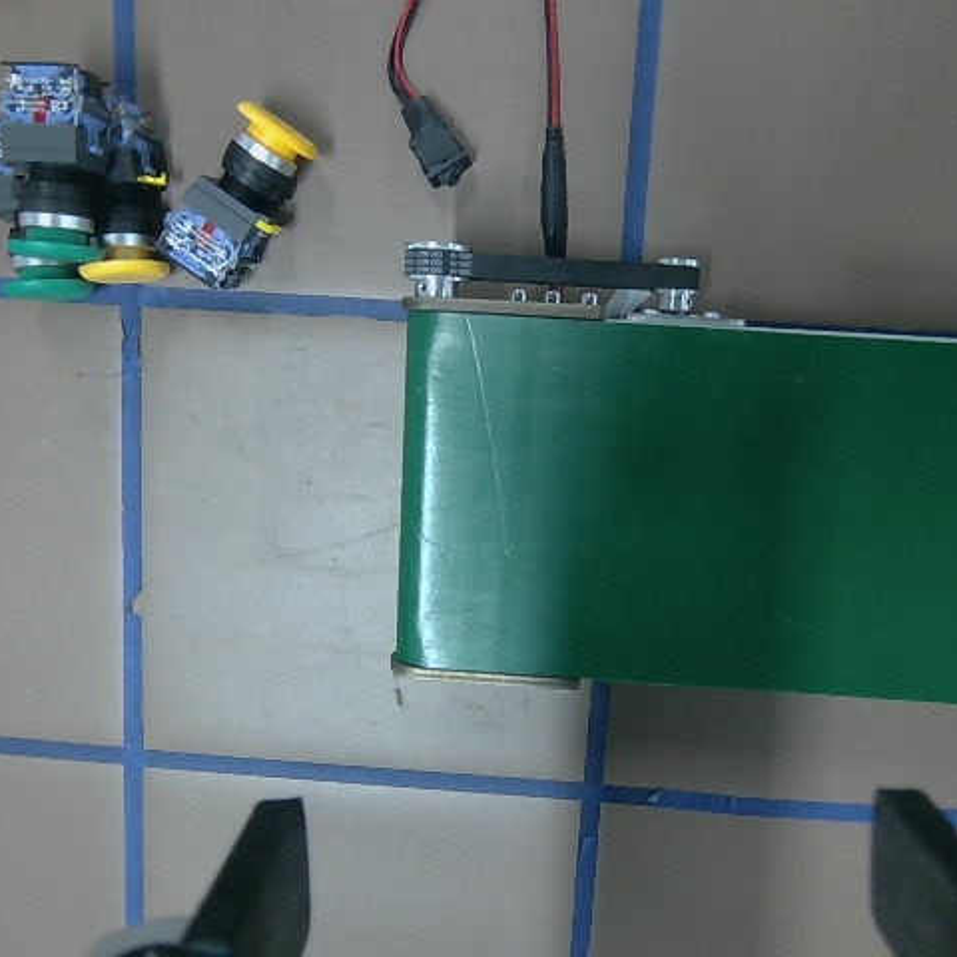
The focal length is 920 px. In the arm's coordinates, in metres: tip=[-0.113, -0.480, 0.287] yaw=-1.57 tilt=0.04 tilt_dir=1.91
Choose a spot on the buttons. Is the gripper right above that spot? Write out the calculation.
Buttons: pixel (78, 200)
Spot straight below the gripper: (564, 551)
Error right in the image ≈ -0.204 m
Error up in the image ≈ 0.152 m
Image right, in the arm's axes = (cos(yaw), sin(yaw)) = (cos(-1.57), sin(-1.57)) = (0.001, -1.000)
Image up, in the arm's axes = (-sin(yaw), cos(yaw)) = (1.000, 0.001)
Move = error right · image right + error up · image up = -0.204 · (0.001, -1.000) + 0.152 · (1.000, 0.001) = (0.152, 0.204) m
Target = tip + move = (-0.113, -0.480) + (0.152, 0.204) = (0.039, -0.276) m
Length of the move = √(0.152² + 0.204²) = 0.254 m
Lined up (within 0.02 m)? 0.254 ≥ 0.02, so no
